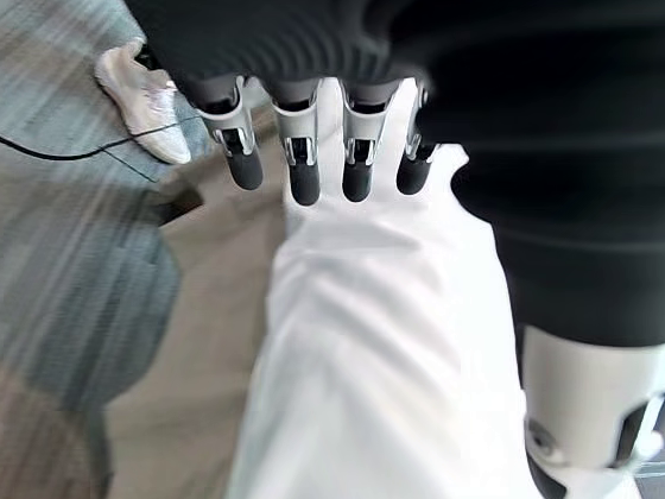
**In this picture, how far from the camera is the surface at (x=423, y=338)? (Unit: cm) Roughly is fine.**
~24 cm

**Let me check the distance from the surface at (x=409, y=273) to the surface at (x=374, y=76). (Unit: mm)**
~215 mm

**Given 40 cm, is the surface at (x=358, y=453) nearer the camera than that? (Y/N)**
Y

